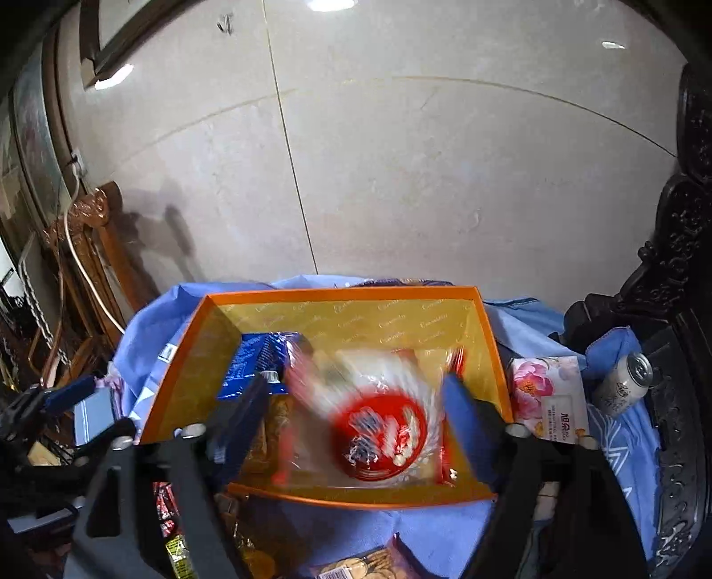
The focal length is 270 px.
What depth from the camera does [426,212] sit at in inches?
12.78

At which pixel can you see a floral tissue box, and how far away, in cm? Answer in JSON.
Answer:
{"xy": [547, 401], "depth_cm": 21.0}

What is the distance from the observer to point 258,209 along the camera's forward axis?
1.265ft

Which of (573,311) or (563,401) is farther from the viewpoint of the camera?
(573,311)

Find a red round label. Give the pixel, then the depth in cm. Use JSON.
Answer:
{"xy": [378, 428], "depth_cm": 29.2}

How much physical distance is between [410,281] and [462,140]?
8.64 inches

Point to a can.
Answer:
(628, 383)

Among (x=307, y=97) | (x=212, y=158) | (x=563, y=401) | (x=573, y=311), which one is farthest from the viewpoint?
(x=212, y=158)

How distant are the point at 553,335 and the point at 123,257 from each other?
713 mm

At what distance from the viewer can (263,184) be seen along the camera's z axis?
35.0 cm

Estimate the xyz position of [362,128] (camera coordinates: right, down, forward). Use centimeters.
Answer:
(0.6, -20.0, 26.7)

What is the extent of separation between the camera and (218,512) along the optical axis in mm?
42

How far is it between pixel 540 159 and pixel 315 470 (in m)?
0.433

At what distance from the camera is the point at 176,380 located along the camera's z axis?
252 mm

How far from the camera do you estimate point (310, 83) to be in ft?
0.774

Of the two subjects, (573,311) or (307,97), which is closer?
(307,97)

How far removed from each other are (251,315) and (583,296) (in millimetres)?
504

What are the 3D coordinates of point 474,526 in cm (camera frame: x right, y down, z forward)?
(12.4, 23.5, 19.8)

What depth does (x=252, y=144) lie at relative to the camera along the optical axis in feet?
1.008

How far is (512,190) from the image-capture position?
26.8 centimetres
